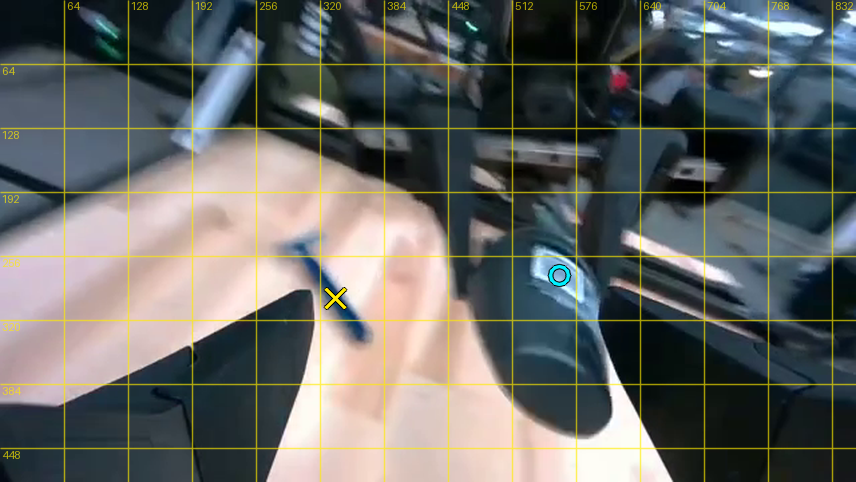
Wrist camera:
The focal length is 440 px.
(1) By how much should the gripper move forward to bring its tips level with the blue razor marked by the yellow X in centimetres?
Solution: The approach-axis offset between the TCP and the blue razor marked by the yellow X is 21.0 cm.
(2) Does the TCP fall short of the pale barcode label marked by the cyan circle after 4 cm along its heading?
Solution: No
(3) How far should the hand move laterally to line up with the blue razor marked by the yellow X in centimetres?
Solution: In the left-right direction, the blue razor marked by the yellow X is displaced from the claw by 8.3 cm to the left.
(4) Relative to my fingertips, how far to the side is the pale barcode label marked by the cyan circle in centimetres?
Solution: The TCP must translate sideways to align with the pale barcode label marked by the cyan circle, by 2.8 cm to the right.
